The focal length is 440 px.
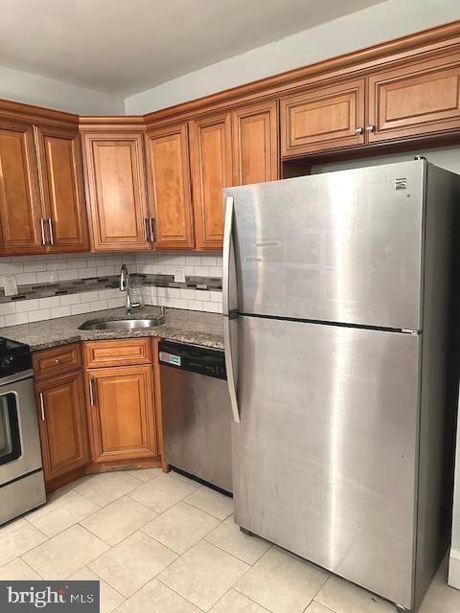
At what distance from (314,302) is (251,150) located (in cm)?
113

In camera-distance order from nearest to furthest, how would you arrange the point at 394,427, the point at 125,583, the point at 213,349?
1. the point at 394,427
2. the point at 125,583
3. the point at 213,349

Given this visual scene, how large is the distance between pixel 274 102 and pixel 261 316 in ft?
3.84

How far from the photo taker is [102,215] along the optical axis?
2.99 meters

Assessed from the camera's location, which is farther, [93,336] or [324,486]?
[93,336]

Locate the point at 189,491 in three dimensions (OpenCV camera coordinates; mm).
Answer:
(-240, 1095, 2596)

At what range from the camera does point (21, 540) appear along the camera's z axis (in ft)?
7.24

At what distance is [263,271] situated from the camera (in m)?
1.84

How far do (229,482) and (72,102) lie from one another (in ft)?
9.09

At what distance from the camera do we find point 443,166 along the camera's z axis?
6.91ft

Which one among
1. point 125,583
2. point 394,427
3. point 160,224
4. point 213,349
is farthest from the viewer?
point 160,224

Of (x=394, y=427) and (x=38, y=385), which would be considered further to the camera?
(x=38, y=385)

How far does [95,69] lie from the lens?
9.46 feet

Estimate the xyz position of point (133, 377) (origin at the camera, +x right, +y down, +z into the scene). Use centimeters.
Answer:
(-60, 44, 272)

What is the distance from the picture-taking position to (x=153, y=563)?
2029 millimetres

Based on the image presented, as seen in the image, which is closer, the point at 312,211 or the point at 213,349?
the point at 312,211

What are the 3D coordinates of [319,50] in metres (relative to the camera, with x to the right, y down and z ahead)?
(0.49, -1.41, 2.42)

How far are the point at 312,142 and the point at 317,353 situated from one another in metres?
1.08

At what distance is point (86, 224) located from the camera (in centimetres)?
298

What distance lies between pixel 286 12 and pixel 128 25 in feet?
2.71

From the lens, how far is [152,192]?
2980 millimetres

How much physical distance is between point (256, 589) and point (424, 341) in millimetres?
1265

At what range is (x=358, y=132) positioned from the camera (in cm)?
198
